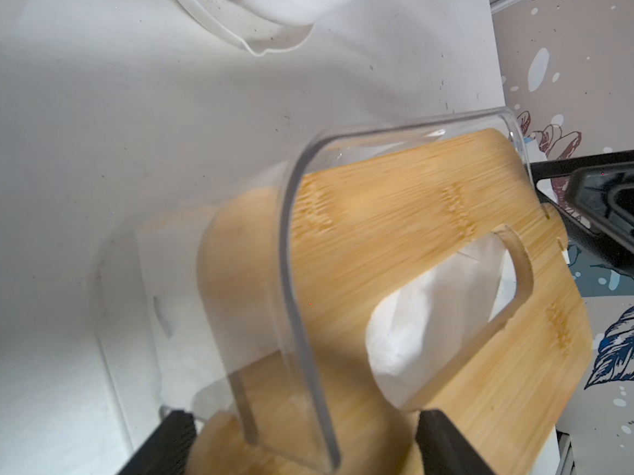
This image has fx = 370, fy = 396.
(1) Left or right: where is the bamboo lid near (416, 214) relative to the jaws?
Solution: right
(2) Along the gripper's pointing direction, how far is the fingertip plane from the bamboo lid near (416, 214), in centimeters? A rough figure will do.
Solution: 5 centimeters
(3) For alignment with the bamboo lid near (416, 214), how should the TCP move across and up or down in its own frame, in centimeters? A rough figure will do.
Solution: right: 3 centimeters and up: 3 centimeters
